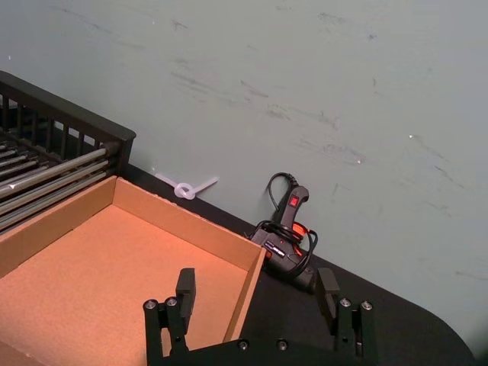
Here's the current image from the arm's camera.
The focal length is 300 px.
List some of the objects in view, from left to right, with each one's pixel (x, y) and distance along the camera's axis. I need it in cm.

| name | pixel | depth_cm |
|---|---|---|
| black dish rack | [52, 148] | 39.3 |
| cardboard box | [76, 278] | 27.0 |
| white zip tie | [183, 190] | 44.3 |
| black glue gun | [281, 236] | 36.1 |

